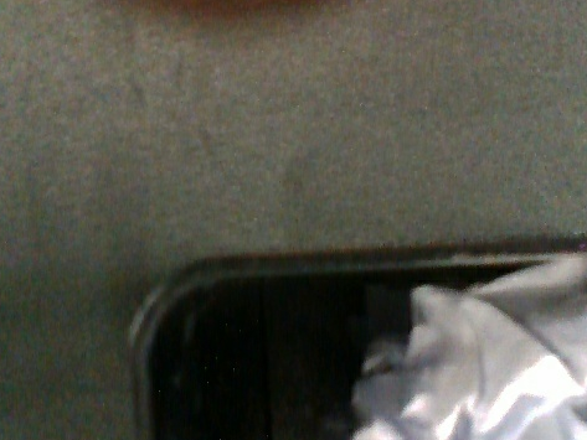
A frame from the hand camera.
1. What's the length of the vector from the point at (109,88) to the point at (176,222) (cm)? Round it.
4 cm
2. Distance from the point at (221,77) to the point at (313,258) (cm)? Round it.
14 cm
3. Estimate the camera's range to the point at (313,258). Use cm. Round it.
7 cm
